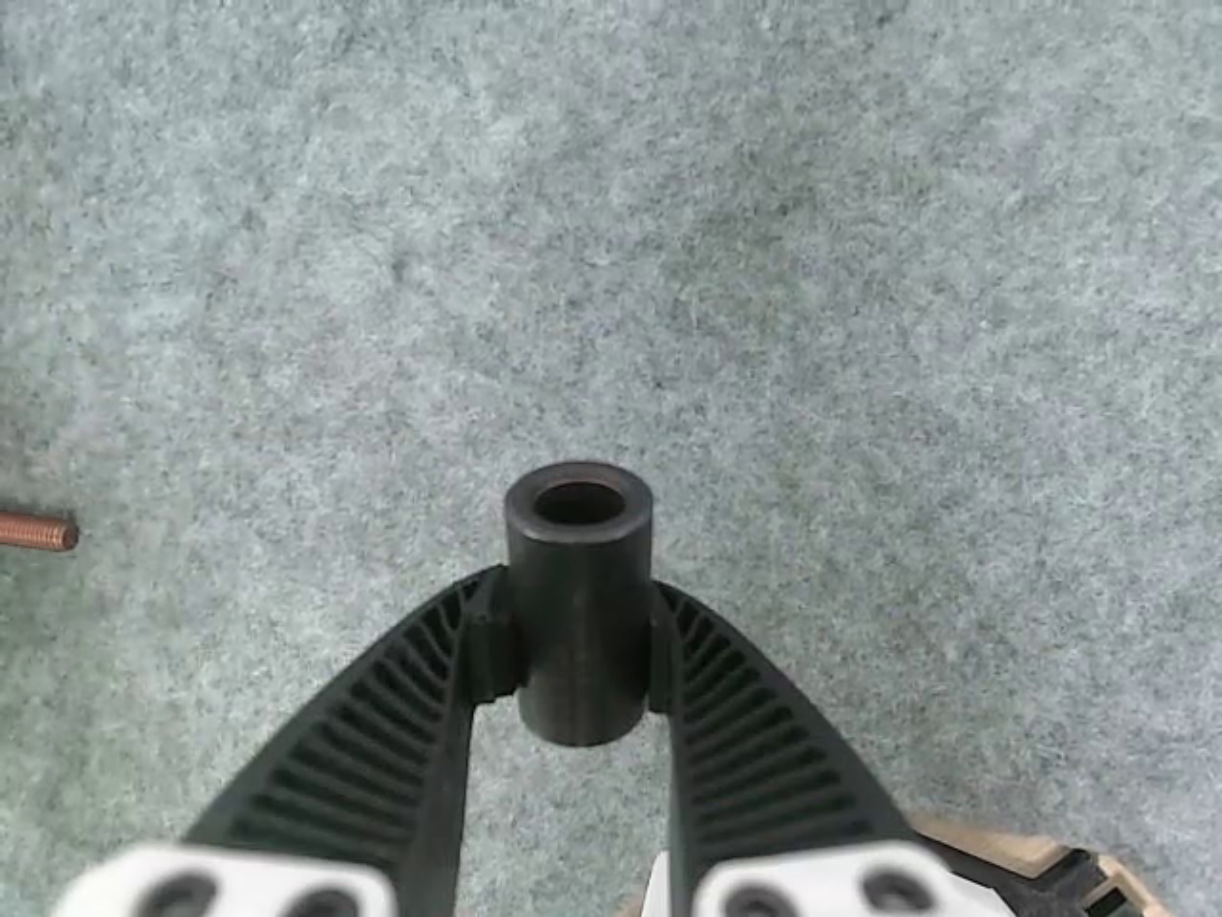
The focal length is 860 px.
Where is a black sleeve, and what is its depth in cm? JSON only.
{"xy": [579, 574], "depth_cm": 11.3}
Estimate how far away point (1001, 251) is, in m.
0.22
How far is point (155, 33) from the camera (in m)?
0.26
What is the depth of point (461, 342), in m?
0.24
